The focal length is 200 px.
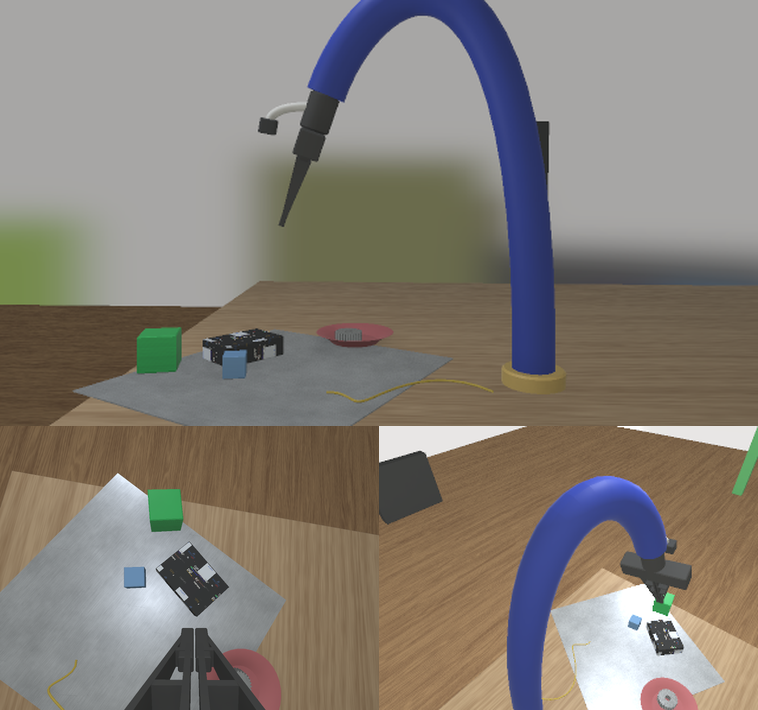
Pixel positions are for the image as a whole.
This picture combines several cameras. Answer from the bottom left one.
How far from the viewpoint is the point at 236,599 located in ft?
1.212

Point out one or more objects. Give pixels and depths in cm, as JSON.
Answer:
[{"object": "plate", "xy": [257, 675], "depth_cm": 34.5}, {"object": "box", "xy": [192, 578], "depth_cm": 33.3}, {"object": "cube", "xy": [135, 577], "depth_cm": 31.9}, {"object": "block", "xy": [165, 509], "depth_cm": 32.2}]

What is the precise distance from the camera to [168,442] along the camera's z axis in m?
1.306

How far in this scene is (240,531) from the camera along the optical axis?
1.302 feet

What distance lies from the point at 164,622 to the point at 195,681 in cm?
11.3

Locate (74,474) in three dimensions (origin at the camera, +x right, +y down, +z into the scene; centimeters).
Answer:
(-69.8, -56.5, 118.1)

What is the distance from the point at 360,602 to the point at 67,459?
1539 mm

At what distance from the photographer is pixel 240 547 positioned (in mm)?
391

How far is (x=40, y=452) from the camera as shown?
1.176 metres

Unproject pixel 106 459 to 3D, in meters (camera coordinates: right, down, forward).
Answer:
(-0.520, -0.682, 1.226)

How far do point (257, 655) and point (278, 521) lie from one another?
0.887 feet

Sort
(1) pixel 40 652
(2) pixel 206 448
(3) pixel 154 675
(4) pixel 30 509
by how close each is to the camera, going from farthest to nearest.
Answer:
(2) pixel 206 448 > (4) pixel 30 509 > (1) pixel 40 652 > (3) pixel 154 675

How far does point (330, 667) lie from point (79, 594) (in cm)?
48.3

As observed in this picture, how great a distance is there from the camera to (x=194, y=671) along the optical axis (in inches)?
13.30

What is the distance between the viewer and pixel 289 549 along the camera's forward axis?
1.329 feet

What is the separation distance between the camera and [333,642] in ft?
1.256

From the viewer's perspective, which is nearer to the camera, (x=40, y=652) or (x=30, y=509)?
(x=40, y=652)

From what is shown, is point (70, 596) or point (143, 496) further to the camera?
point (143, 496)
